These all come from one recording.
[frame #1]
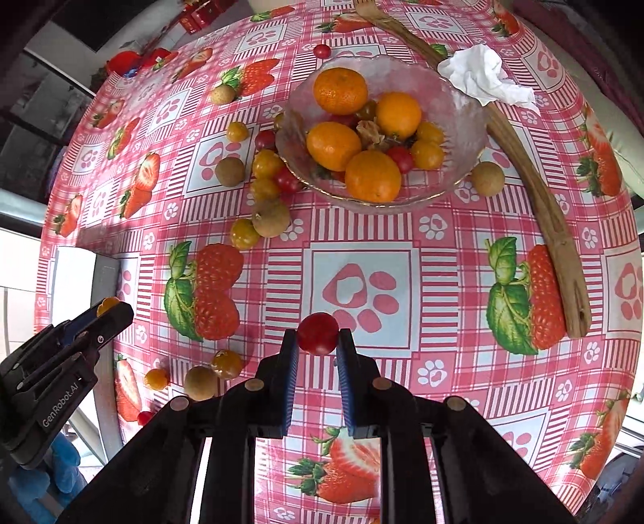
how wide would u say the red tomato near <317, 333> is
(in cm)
Roughly 1.9 cm.
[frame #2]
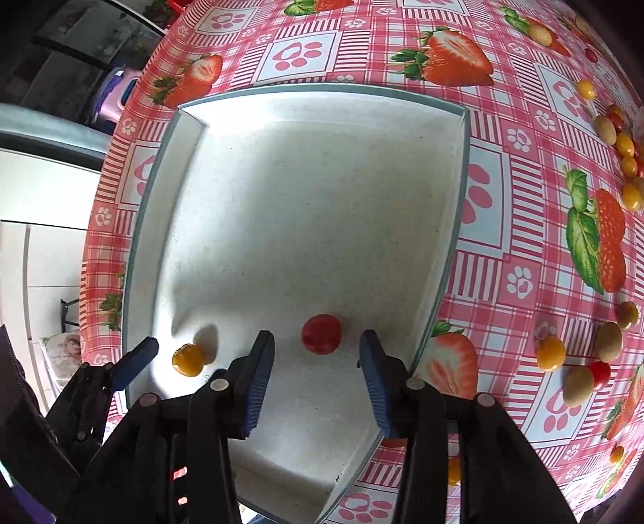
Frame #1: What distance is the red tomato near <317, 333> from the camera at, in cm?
Close to 10.9 cm.
